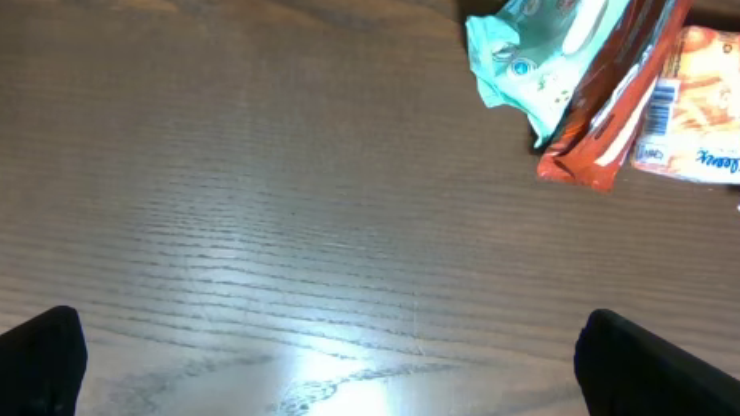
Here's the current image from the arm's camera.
Prompt: The packet near (x=712, y=98): nearer than 5in to the end effector's fingertips?
Response: No

